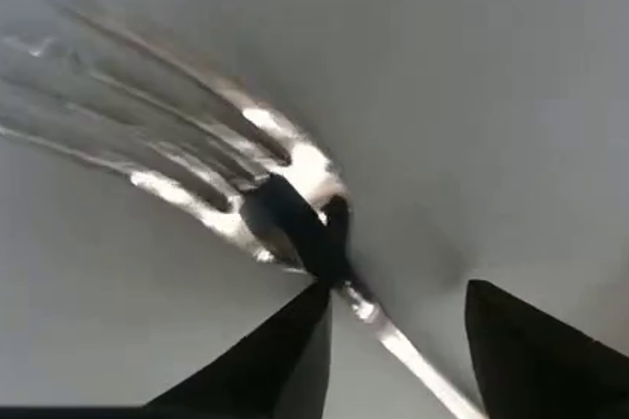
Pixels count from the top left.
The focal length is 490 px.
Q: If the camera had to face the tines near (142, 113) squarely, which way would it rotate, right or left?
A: Left
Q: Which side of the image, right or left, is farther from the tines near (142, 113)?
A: Right
